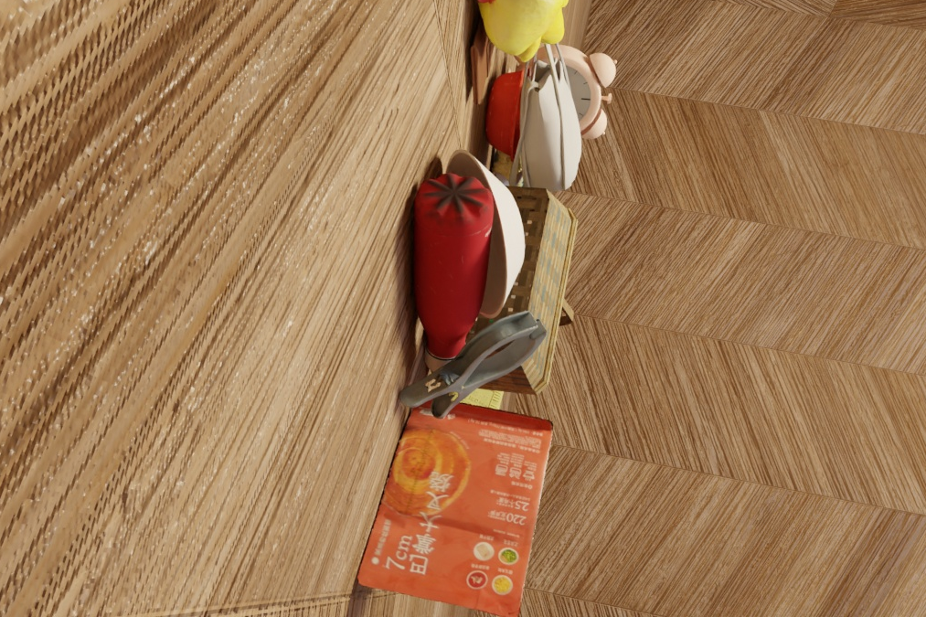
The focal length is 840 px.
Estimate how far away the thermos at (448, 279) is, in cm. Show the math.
Opposite edges: (451, 172), (441, 363)
Physical span across the line of sight: about 19.1 cm
Span in the image = sqrt((451 - 441)^2 + (363 - 172)^2) = 191 px
Distance = focal length * physical span / span in the image = 840 * 19.1 / 191 = 84.0 cm
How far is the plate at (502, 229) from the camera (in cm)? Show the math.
Opposite edges: (461, 149), (500, 312)
Physical span across the line of sight: about 17.2 cm
Span in the image = sqrt((500 - 461)^2 + (312 - 149)^2) = 168 px
Distance = focal length * physical span / span in the image = 840 * 17.2 / 168 = 86.0 cm
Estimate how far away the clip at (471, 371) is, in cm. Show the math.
Opposite edges: (410, 408), (533, 315)
Physical span across the line of sight: about 16.0 cm
Span in the image = sqrt((533 - 410)^2 + (408 - 315)^2) = 154 px
Distance = focal length * physical span / span in the image = 840 * 16.0 / 154 = 87.3 cm
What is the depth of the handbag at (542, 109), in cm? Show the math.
Opposite edges: (557, 46), (537, 188)
Physical span across the line of sight: about 18.9 cm
Span in the image = sqrt((557 - 537)^2 + (188 - 46)^2) = 143 px
Distance = focal length * physical span / span in the image = 840 * 18.9 / 143 = 111.0 cm
